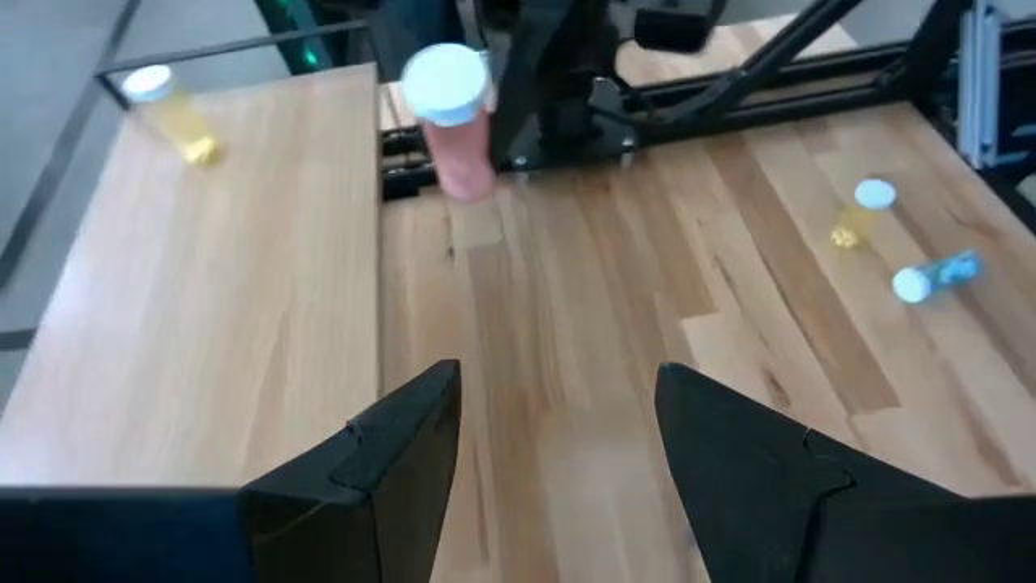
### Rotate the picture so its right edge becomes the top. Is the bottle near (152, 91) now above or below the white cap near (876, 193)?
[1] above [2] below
[2] below

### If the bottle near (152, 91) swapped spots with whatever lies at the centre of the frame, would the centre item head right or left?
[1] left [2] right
[1] left

